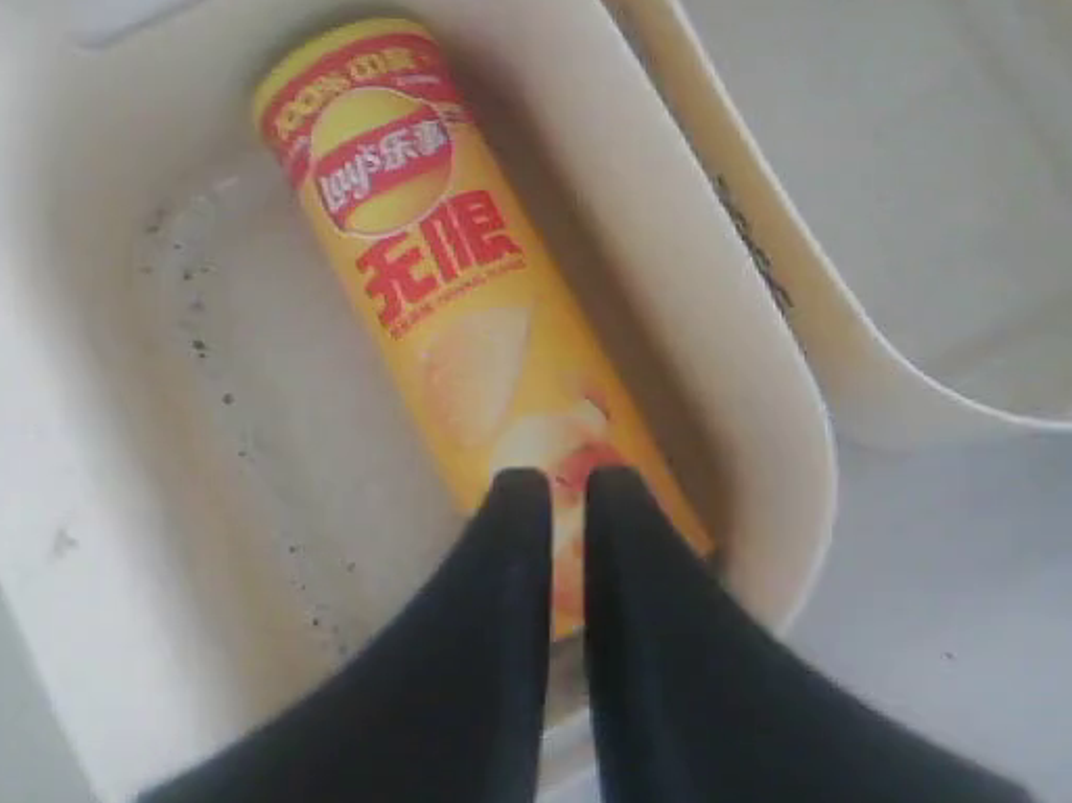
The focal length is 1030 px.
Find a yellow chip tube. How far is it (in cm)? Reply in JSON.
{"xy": [437, 266], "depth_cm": 32.2}
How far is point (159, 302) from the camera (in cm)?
39.9
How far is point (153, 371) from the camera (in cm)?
36.4
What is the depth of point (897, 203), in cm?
40.0
